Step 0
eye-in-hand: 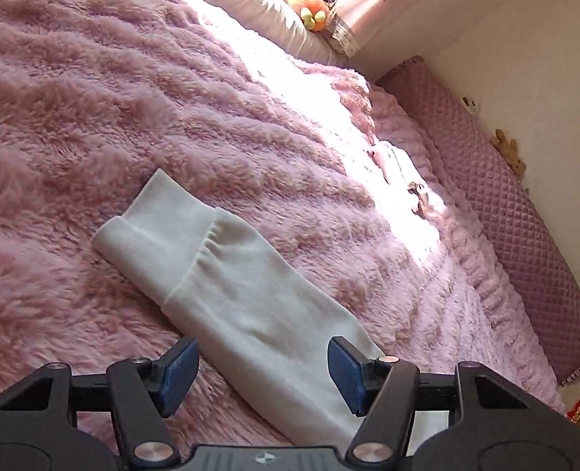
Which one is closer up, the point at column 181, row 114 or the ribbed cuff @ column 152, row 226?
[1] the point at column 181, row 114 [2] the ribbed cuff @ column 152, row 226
[2] the ribbed cuff @ column 152, row 226
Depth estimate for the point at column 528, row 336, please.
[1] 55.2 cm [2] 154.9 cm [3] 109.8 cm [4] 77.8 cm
[2] 154.9 cm
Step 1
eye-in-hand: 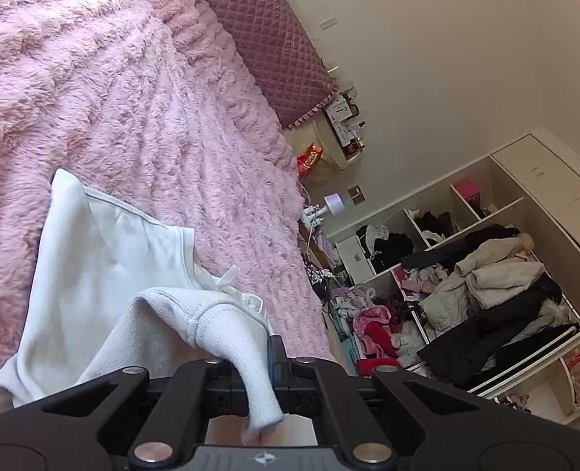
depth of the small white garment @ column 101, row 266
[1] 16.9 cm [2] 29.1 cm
[2] 29.1 cm
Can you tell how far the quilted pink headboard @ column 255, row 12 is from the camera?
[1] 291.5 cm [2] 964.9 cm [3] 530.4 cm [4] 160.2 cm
[4] 160.2 cm
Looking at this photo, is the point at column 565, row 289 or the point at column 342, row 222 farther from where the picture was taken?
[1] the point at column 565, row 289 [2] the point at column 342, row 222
[2] the point at column 342, row 222
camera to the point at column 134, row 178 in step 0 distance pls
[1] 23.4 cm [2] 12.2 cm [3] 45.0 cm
[1] 23.4 cm
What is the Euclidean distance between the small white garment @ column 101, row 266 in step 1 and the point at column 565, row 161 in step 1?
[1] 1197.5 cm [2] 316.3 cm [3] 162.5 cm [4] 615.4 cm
[2] 316.3 cm
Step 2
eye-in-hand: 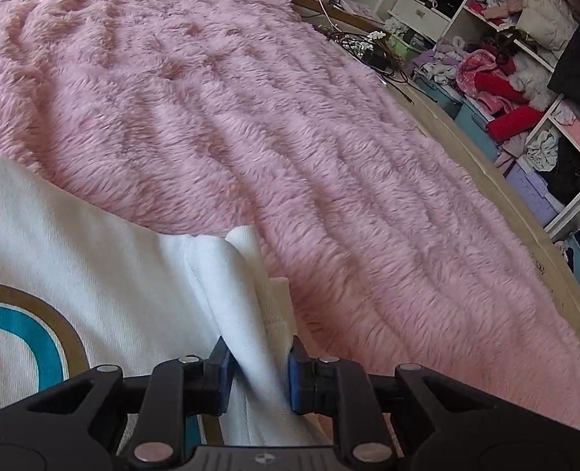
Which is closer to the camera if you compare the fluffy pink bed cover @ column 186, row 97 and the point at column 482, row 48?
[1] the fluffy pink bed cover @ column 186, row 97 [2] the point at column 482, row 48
[1] the fluffy pink bed cover @ column 186, row 97
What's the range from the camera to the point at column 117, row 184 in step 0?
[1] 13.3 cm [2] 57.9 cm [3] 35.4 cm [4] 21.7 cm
[4] 21.7 cm
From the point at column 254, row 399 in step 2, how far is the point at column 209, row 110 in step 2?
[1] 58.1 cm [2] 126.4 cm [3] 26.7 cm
[3] 26.7 cm
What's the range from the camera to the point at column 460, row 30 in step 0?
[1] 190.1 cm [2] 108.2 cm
[1] 190.1 cm
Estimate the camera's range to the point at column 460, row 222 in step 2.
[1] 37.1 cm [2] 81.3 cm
[1] 37.1 cm
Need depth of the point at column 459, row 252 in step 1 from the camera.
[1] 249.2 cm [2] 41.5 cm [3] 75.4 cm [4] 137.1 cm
[1] 249.2 cm
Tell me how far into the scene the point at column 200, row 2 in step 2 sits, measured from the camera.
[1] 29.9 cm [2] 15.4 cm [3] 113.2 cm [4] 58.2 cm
[4] 58.2 cm
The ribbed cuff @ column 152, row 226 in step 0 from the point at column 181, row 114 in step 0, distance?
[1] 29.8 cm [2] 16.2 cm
[2] 16.2 cm
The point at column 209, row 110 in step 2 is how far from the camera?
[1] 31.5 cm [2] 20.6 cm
[1] 31.5 cm
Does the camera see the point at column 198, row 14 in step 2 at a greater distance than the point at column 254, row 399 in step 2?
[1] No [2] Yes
[2] Yes
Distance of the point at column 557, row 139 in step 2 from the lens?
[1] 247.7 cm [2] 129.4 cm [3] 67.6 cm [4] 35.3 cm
[2] 129.4 cm
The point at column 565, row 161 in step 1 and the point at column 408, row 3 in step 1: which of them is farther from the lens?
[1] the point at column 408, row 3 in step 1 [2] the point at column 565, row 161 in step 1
[2] the point at column 565, row 161 in step 1
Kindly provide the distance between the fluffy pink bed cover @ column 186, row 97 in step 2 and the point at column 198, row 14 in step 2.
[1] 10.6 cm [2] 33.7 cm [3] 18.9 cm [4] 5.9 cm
[2] 33.7 cm
